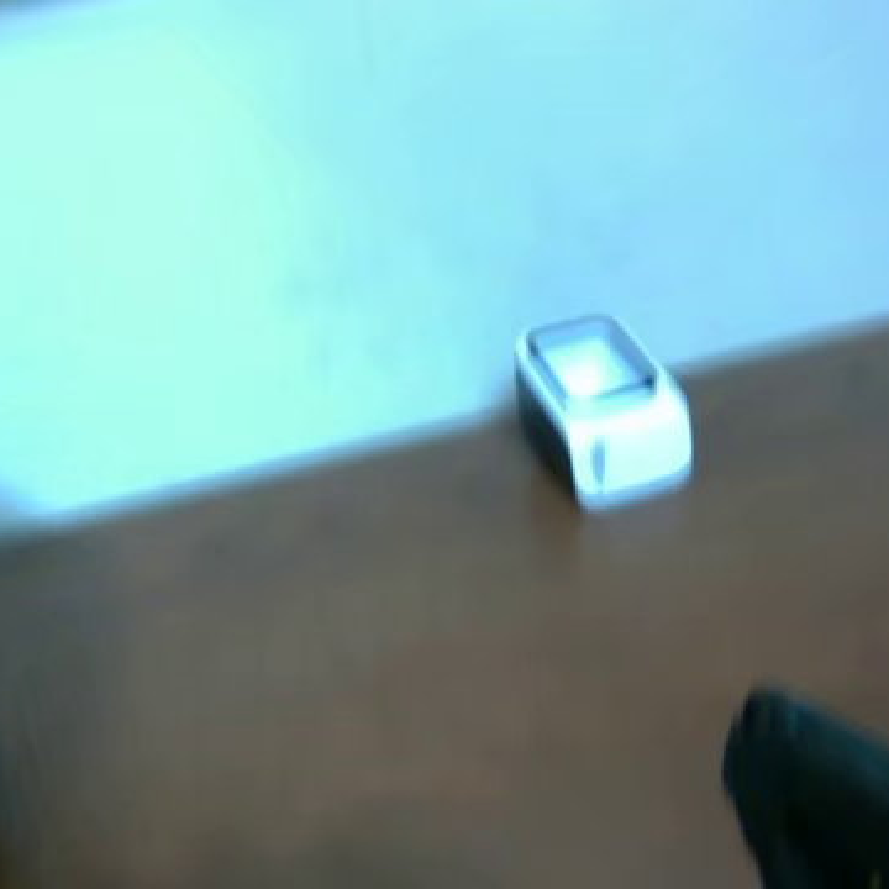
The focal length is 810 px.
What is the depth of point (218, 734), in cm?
42.7
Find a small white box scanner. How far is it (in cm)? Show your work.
Location: (606, 411)
Opposite edges: (525, 429), (681, 390)
Size in the image = sqrt((681 - 525)^2 + (429 - 390)^2) = 161 px
Real size ≈ 11.0 cm
Depth = focal length * real size / size in the image = 810 * 11.0 / 161 = 55.3 cm
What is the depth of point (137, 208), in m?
0.580
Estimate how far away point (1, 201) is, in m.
0.564
